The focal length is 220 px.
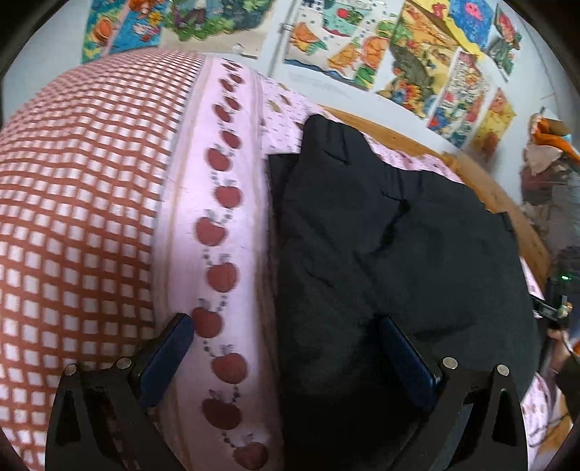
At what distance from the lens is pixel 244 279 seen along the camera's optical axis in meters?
0.11

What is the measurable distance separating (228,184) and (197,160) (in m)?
0.02

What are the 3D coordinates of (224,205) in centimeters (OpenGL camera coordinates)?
(-3.5, 2.6, -12.0)

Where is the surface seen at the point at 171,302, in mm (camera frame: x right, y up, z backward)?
(-51, -22, -87)

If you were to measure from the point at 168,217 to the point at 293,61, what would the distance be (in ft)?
1.81

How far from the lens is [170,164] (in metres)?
0.10

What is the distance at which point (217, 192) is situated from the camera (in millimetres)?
119

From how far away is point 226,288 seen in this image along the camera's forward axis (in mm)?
105

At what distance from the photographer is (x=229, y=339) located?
9.6cm

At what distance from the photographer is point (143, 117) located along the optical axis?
9.5 cm

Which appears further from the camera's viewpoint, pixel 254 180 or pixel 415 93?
pixel 415 93

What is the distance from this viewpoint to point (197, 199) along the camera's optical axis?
0.11 m

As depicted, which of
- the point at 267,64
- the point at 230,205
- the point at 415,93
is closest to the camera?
the point at 230,205

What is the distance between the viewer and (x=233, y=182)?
0.426 ft

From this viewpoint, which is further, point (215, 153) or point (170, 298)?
point (215, 153)

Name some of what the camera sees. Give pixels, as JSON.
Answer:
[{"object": "black garment", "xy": [398, 254]}, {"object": "red-and-white checked cover", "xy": [79, 199]}]

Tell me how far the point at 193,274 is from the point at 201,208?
0.116 ft
